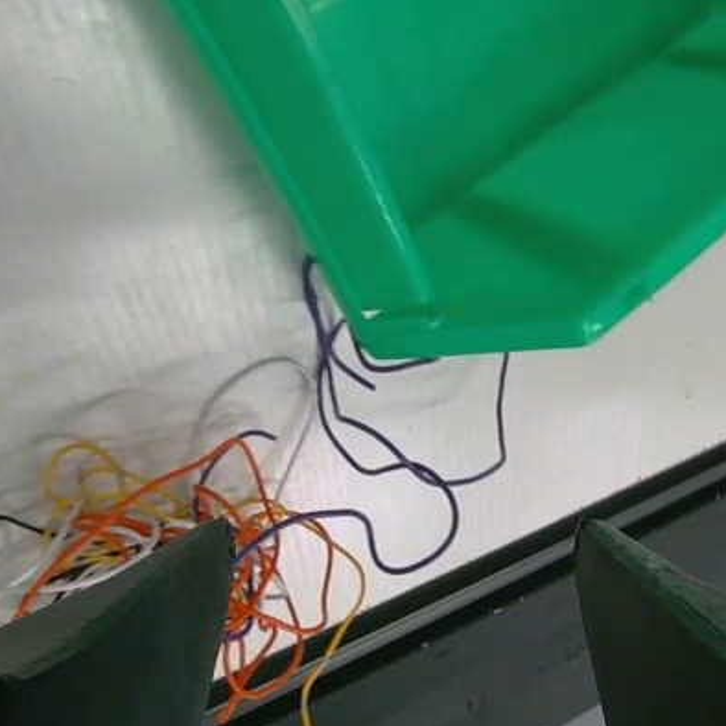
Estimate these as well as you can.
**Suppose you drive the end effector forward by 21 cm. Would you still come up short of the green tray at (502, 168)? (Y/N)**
N.

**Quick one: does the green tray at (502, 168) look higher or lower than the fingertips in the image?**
Higher.

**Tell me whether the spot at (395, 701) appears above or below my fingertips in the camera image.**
Below.

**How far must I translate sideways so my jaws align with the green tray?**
Right by 3.4 cm.

